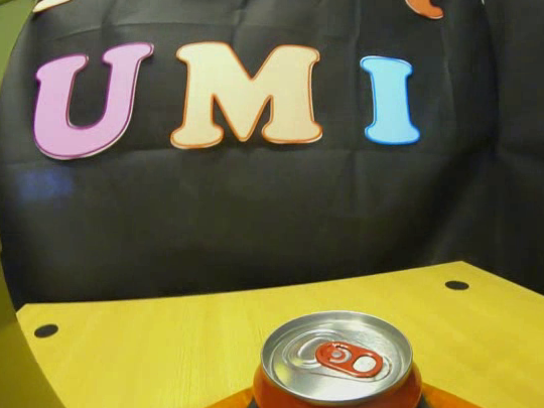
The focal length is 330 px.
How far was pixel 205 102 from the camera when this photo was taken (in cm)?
63.7

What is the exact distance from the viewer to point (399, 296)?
53.6cm

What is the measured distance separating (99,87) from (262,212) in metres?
0.49

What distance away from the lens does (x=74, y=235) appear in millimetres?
593

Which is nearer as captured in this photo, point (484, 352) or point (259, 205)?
point (484, 352)

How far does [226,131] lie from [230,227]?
0.749 ft

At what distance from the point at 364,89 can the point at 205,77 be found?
14.66 inches

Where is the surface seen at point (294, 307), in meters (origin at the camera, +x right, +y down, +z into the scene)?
(0.036, 0.207, 0.534)

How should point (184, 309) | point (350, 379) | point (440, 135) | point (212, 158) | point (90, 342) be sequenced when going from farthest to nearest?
1. point (440, 135)
2. point (212, 158)
3. point (184, 309)
4. point (90, 342)
5. point (350, 379)

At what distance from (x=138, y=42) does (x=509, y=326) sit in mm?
948

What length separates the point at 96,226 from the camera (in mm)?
605

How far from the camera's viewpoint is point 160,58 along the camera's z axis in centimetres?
59.9

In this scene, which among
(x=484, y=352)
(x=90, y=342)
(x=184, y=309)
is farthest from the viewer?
(x=184, y=309)

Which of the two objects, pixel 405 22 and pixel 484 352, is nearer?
pixel 484 352

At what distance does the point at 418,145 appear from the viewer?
2.423 ft

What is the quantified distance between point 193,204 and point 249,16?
1.685ft

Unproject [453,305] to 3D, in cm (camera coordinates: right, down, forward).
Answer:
(31.9, 20.2, 46.9)

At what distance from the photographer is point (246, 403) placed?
10.7 centimetres

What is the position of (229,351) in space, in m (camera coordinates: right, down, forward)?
(-0.069, 0.226, 0.397)

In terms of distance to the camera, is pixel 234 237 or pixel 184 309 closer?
pixel 184 309

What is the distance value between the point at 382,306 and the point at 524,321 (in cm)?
25.8

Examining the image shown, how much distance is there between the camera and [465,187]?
777 millimetres

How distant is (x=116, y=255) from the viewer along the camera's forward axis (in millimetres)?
622
